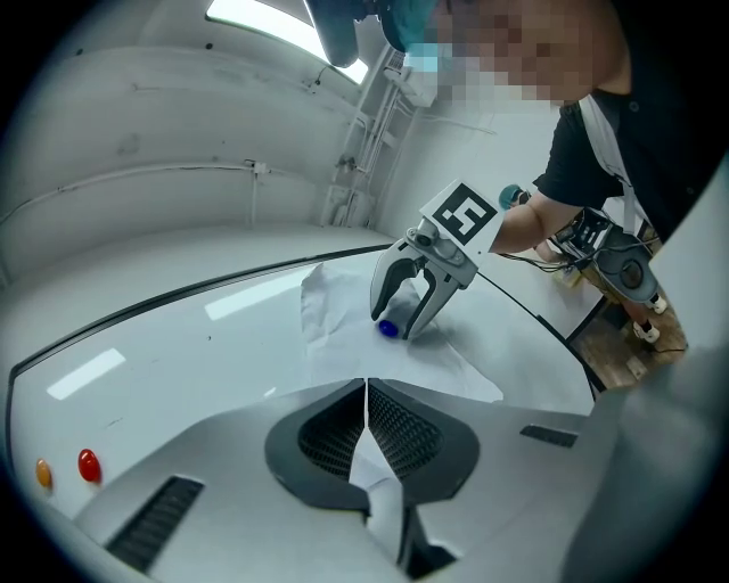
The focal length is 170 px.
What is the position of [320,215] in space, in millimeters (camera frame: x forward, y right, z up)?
(1776, -486, 841)

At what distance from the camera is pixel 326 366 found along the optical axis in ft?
0.578

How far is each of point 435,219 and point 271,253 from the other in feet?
3.637

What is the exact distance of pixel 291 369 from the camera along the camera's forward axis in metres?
0.162

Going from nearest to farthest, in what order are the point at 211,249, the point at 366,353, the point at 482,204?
1. the point at 482,204
2. the point at 366,353
3. the point at 211,249

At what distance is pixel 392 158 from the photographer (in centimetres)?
203.0

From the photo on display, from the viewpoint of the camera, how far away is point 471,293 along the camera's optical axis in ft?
1.485

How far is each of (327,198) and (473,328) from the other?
6.009 feet

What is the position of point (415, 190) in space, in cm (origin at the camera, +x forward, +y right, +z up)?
(208.8, 68.2, 137.3)

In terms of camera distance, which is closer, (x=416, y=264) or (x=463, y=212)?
(x=463, y=212)

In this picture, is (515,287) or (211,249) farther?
(515,287)

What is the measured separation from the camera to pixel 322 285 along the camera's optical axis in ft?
0.870

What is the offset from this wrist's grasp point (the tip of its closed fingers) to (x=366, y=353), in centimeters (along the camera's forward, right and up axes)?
(9.2, -0.6, -2.2)

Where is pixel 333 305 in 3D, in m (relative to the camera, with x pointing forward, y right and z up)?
(0.246, -0.046, -0.020)

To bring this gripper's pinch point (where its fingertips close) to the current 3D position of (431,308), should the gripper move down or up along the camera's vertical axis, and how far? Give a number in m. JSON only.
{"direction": "up", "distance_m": 0.034}

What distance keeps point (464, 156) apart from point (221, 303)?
2.633m

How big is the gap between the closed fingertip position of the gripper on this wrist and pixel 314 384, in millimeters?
85

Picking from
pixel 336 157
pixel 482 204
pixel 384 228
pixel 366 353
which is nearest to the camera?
pixel 482 204

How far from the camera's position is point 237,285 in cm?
22.3

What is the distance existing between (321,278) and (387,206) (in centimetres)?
242.7

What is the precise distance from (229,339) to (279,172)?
159.5cm

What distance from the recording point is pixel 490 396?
0.635ft

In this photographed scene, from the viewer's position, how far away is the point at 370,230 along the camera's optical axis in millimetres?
2333

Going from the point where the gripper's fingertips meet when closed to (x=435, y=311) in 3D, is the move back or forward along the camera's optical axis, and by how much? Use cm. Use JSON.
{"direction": "forward", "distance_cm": 8.6}

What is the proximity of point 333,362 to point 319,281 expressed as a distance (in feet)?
0.435

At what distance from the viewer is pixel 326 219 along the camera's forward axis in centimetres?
185.2

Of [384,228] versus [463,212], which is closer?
[463,212]
